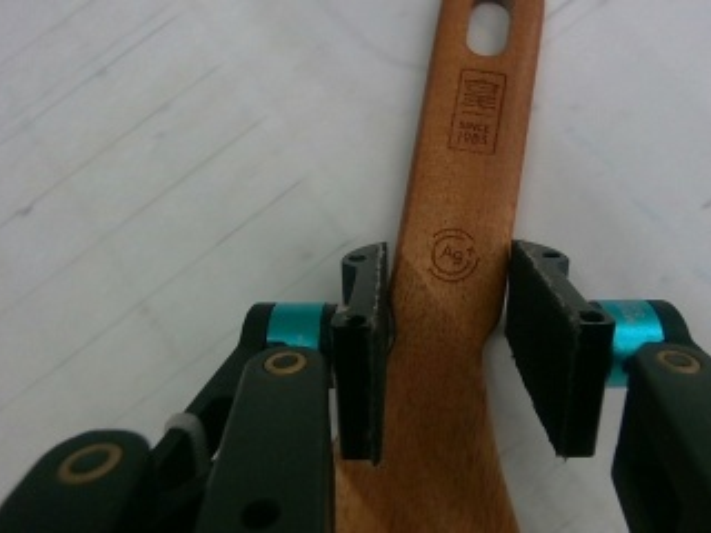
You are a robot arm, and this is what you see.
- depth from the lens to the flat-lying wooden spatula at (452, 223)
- 9.1 cm
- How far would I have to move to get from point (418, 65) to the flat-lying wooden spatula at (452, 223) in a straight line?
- 5.0 cm
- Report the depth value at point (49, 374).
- 12.2 cm
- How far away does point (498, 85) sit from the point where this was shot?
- 9.5 cm
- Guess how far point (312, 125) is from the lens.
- 12.1 cm
